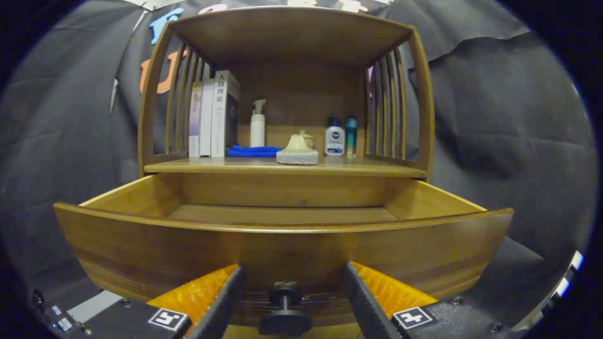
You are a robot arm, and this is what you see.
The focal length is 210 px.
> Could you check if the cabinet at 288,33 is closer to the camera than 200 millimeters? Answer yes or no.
No
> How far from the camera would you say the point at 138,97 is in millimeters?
821 millimeters
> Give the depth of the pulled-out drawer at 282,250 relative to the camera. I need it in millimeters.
130 millimeters
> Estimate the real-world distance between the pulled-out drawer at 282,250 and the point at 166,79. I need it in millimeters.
1156 millimeters
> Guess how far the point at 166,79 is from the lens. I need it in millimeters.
818 millimeters
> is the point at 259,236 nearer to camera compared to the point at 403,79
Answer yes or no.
Yes
